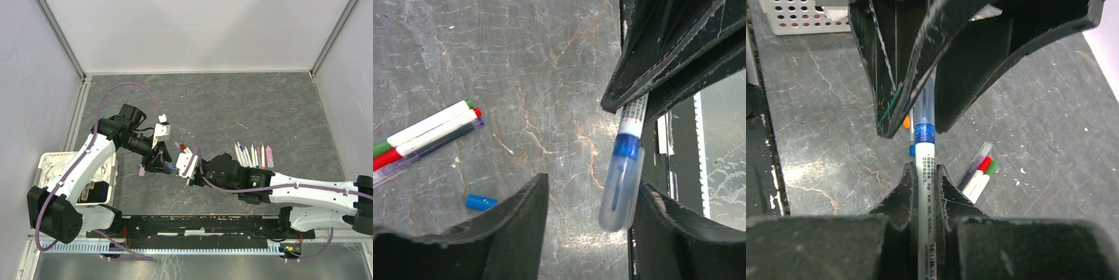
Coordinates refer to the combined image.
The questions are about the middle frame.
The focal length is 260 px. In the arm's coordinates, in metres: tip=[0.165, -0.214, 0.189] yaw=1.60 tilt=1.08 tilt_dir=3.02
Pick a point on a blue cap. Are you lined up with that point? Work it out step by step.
Blue cap: at (481, 202)
Where the gripper would land if lowered vertically: (588, 178)
Offset right in the picture: about -0.078 m
Offset up in the picture: about -0.017 m
Picture right, in the arm's axes = (cos(yaw), sin(yaw)) = (cos(1.60), sin(1.60)) = (-0.029, 1.000)
Picture up, in the arm's axes = (-sin(yaw), cos(yaw)) = (-1.000, -0.029)
Move = offset right * picture right + offset up * picture up = -0.078 * (-0.029, 1.000) + (-0.017) * (-1.000, -0.029) = (0.019, -0.078) m
Target = tip + move = (0.165, -0.214) + (0.019, -0.078) = (0.184, -0.292) m
Distance to move = sqrt(0.019^2 + (-0.078)^2) = 0.080 m
Lined up (within 0.02 m)? 0.080 >= 0.02, so no
